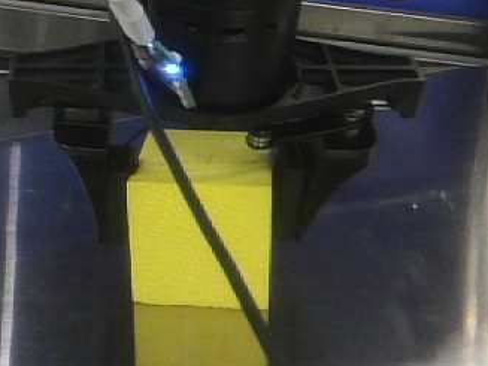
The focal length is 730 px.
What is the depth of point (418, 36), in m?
0.70
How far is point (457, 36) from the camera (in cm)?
70.1
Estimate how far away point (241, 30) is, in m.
0.25
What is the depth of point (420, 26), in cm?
70.0
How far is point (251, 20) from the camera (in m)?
0.25
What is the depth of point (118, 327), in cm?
35.5
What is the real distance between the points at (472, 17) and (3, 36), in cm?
44.9
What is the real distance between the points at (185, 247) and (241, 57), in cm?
9.4
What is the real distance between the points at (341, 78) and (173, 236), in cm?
9.5
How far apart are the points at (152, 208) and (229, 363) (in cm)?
8.3
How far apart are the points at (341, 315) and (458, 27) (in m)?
0.48
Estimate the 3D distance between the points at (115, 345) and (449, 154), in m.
0.53
